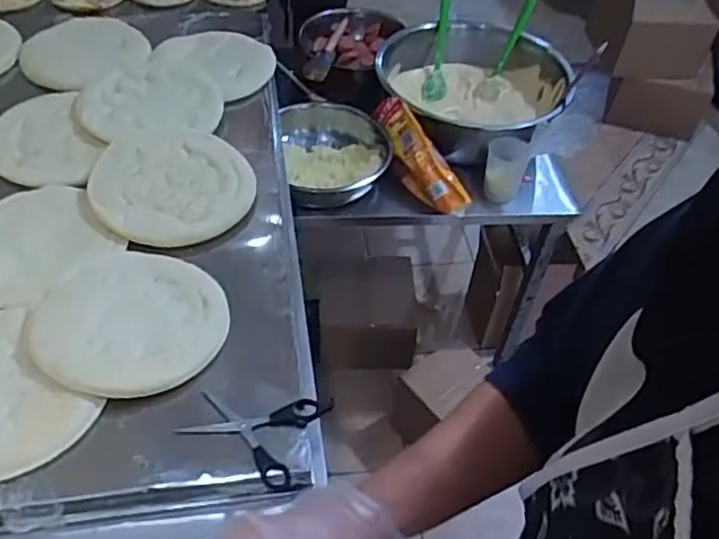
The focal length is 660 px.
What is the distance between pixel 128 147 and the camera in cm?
87.6

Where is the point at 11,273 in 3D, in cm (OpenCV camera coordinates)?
(-39.8, 0.5, 75.3)

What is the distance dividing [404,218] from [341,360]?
19.02 inches

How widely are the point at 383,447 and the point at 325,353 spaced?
267 millimetres

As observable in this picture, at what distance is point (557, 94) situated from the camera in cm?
134.6

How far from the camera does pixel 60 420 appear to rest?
0.62m

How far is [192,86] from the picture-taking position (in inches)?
40.28

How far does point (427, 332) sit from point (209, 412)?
1116mm

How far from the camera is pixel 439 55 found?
4.781ft

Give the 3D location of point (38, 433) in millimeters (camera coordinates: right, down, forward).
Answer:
(-301, 154, 618)

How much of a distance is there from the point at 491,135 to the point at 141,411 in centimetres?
83.3

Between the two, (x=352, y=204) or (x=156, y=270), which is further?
(x=352, y=204)

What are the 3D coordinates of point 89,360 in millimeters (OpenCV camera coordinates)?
(-271, 91, 662)

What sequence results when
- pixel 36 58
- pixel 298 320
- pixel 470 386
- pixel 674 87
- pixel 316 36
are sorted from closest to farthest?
pixel 298 320 → pixel 36 58 → pixel 470 386 → pixel 316 36 → pixel 674 87

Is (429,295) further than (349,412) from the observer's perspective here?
Yes

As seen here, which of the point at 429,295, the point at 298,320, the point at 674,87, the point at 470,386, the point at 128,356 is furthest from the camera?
the point at 674,87

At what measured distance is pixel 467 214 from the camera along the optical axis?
1.24 metres

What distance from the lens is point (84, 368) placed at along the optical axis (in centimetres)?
65.4

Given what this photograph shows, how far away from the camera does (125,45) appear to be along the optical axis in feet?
3.66

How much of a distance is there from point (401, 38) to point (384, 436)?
0.91m

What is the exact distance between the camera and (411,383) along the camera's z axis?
4.463ft

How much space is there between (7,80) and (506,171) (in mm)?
864

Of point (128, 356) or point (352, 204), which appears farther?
point (352, 204)
